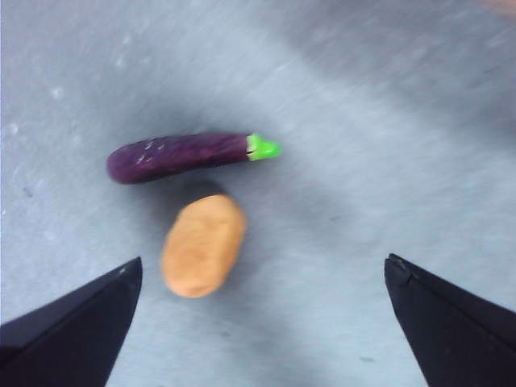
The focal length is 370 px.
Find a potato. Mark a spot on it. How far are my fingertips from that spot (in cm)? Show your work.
Where the fingertips would meet: pixel (264, 268), depth ≈ 13.3 cm
Potato: pixel (203, 246), depth ≈ 30.2 cm
Ahead = object depth - fingertip depth = 30.2 - 13.3 = 16.9 cm
Right of the fingertips ≈ -5.0 cm
Down from the fingertips ≈ 1.6 cm
Total distance = √(ahead² + right² + down²) = √(16.9² + (-5.0)² + 1.6²) = 17.7 cm
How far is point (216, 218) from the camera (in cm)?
31.3
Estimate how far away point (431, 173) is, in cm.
34.3
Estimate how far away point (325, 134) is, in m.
0.37
